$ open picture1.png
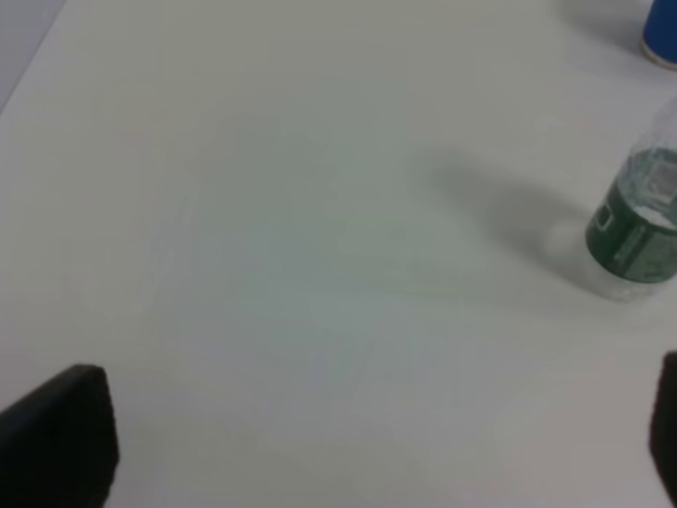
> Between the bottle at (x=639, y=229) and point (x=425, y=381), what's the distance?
Roughly 12.8cm
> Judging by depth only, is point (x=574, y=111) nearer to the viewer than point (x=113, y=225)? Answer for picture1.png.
No
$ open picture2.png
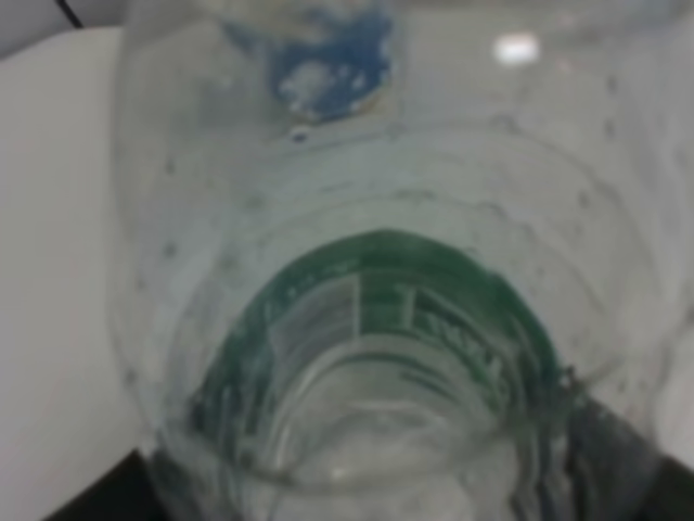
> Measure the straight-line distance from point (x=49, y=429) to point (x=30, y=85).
Roughly 15.9cm
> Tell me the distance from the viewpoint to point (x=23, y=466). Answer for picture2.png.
Roughly 16.5cm
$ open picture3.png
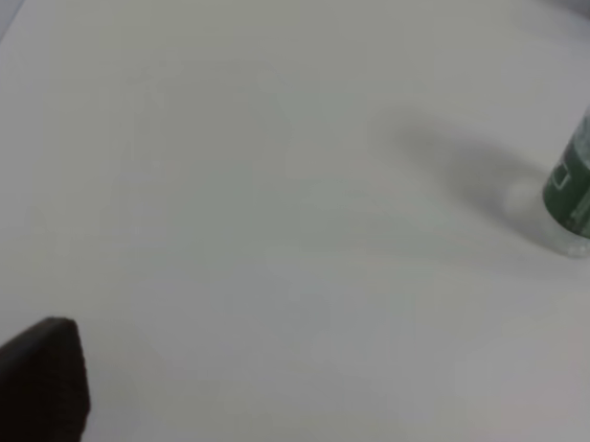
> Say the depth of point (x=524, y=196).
Roughly 39.2cm
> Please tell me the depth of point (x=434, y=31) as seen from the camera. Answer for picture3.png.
Roughly 48.7cm
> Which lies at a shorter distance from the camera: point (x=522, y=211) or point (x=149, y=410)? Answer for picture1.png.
Point (x=149, y=410)
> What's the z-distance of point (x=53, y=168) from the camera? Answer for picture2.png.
Roughly 23.6cm
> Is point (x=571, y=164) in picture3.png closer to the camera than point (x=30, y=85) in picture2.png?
No
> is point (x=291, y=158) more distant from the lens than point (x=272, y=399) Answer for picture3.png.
Yes
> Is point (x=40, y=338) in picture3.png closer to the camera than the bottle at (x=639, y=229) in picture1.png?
Yes
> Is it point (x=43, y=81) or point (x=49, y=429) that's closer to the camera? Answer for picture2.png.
Point (x=49, y=429)
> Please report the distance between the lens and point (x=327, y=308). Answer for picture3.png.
Roughly 34.1cm
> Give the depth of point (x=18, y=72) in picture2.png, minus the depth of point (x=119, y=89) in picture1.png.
-18.8cm
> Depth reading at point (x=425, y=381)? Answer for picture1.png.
Roughly 33.2cm
